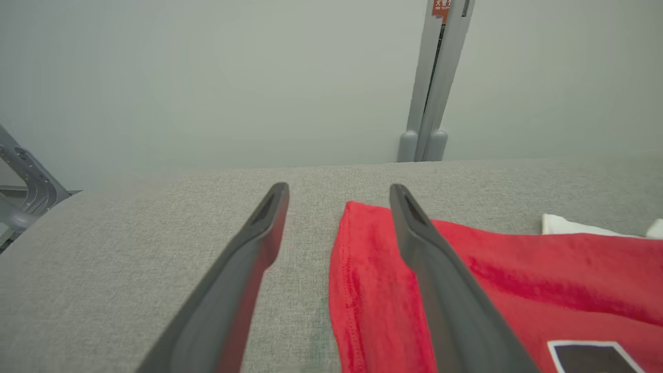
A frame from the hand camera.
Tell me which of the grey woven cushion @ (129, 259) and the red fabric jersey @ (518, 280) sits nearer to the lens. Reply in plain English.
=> Of the grey woven cushion @ (129, 259) and the red fabric jersey @ (518, 280), the lower depth value goes to the red fabric jersey.
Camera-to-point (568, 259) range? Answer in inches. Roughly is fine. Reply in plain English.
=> The photo places point (568, 259) at a depth of 7 inches.
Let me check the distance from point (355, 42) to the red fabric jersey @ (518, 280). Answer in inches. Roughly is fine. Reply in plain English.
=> The red fabric jersey @ (518, 280) lies at a distance from point (355, 42) of about 17 inches.
